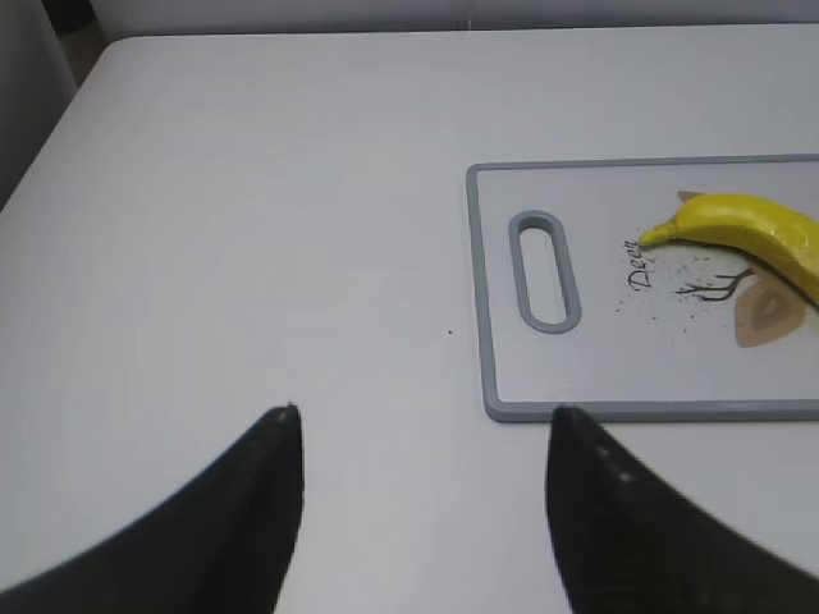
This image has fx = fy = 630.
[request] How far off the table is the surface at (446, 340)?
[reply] Around 0 cm.
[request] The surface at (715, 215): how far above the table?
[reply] Around 3 cm.
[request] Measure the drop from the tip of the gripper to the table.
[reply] Around 23 cm.
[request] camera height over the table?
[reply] Around 34 cm.
